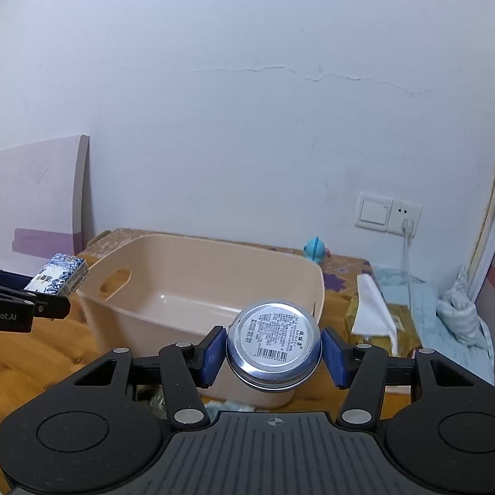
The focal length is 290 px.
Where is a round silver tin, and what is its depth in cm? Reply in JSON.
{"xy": [274, 345], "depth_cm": 12.7}
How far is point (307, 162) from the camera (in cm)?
65.0
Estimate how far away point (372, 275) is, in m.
0.660
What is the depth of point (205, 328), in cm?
42.3
